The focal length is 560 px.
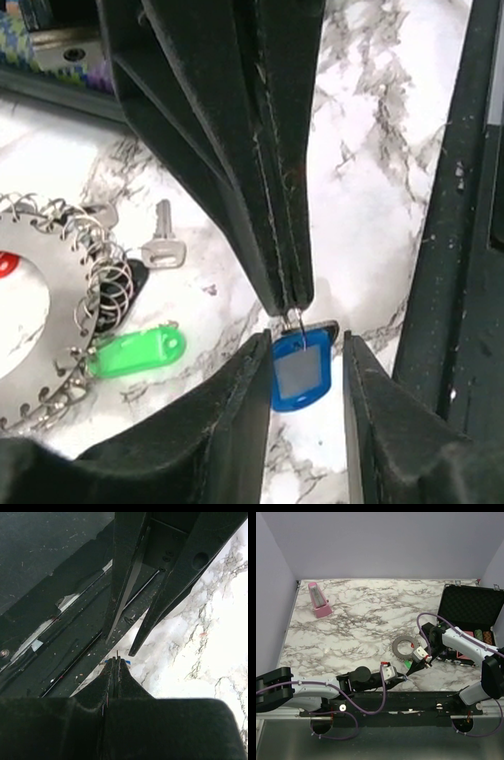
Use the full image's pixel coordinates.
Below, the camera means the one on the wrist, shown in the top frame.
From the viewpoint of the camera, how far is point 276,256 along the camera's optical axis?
14.4 centimetres

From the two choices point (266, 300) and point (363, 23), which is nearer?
point (266, 300)

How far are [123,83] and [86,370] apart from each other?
0.174 metres

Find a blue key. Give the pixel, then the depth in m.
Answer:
(301, 370), 0.170 m

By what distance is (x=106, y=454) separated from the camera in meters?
0.074

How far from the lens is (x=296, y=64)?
0.409ft

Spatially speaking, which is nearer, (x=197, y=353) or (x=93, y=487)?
(x=93, y=487)

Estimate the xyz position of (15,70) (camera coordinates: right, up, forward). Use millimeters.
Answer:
(-156, 120, 401)

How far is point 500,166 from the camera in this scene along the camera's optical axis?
13.62 inches

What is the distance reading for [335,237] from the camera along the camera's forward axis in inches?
13.06

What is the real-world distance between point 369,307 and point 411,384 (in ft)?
0.158

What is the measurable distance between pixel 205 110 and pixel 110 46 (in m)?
0.041

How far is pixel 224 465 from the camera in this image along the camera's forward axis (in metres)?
0.079

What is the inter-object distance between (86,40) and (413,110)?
11.13 inches

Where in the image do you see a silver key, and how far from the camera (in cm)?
(163, 237), 34.4 cm

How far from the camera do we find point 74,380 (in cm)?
29.1

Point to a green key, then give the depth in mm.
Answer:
(137, 353), 295 mm

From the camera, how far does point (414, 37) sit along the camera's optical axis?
1.453 feet

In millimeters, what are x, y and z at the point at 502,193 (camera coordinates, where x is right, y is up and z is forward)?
(155, 37, 332)

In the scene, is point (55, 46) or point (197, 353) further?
point (197, 353)

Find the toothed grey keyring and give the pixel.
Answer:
(41, 295)
